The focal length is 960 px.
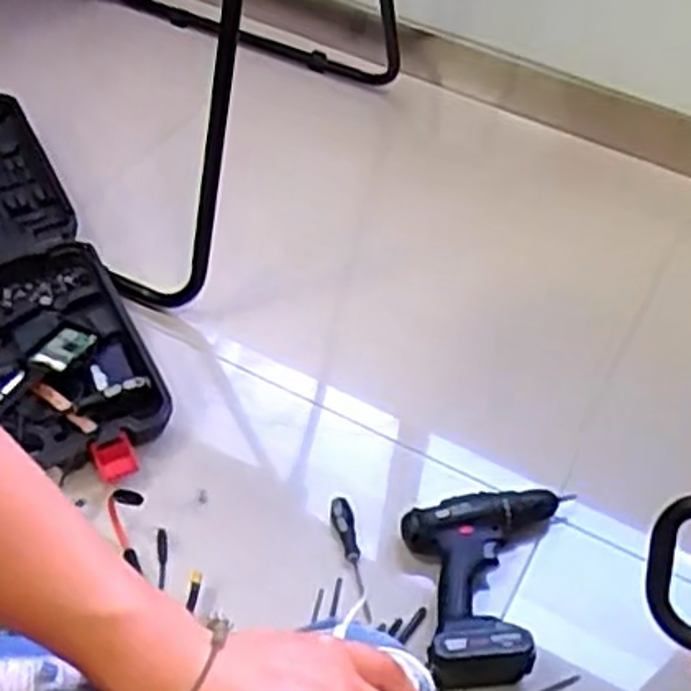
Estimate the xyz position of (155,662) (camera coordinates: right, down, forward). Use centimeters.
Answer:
(-8.5, 14.1, 43.5)

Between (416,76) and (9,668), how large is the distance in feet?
4.351

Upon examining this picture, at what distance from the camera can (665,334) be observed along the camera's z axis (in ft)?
5.288

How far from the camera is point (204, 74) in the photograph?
159.7cm

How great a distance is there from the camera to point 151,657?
0.435 m

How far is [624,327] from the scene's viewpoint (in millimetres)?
1658

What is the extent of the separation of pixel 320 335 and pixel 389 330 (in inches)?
6.84

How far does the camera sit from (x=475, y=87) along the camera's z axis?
152.1 centimetres

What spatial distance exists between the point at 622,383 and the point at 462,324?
35.1 centimetres

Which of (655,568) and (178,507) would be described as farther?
(178,507)

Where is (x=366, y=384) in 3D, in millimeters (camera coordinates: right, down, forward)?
(48, 88, 2152)

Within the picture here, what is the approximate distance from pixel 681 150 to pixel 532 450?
782 millimetres

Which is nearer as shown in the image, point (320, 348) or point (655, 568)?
point (655, 568)

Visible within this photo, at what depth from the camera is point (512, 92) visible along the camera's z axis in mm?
1474

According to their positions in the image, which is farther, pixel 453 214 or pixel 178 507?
pixel 453 214

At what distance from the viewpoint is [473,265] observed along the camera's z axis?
5.924ft

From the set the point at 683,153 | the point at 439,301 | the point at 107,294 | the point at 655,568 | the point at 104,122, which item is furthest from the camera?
the point at 439,301

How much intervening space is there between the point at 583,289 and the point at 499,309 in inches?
8.30

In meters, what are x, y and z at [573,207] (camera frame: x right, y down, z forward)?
(0.379, -0.229, 1.583)

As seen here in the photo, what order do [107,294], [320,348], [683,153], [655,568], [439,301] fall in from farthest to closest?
[320,348]
[439,301]
[683,153]
[107,294]
[655,568]

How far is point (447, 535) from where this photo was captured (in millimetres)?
1026

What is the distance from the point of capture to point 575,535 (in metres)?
1.099

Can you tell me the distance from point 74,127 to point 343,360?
0.756m
